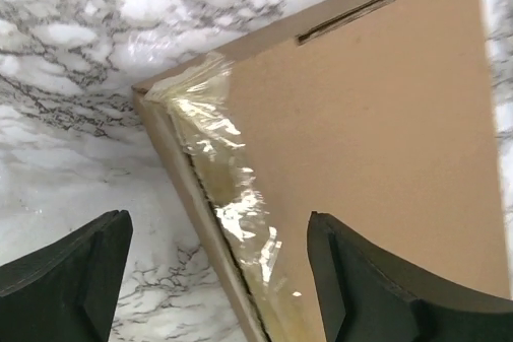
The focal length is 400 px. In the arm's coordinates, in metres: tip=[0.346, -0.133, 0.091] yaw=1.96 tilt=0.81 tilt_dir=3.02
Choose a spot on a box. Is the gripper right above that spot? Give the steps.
Box: at (360, 100)
Spot straight below the gripper: (201, 210)
Offset right in the picture ≈ 0.078 m
Offset up in the picture ≈ 0.045 m
Picture right, in the arm's axes = (cos(yaw), sin(yaw)) = (cos(1.96), sin(1.96)) = (-0.379, 0.925)
Picture up, in the arm's axes = (-sin(yaw), cos(yaw)) = (-0.925, -0.379)
Move = offset right × picture right + offset up × picture up = 0.078 × (-0.379, 0.925) + 0.045 × (-0.925, -0.379) = (-0.071, 0.055) m
Target = tip + move = (0.346, -0.133) + (-0.071, 0.055) = (0.275, -0.078) m
Distance to move = √((-0.071)² + 0.055²) = 0.090 m
Lined up (within 0.02 m)? 0.090 ≥ 0.02, so no
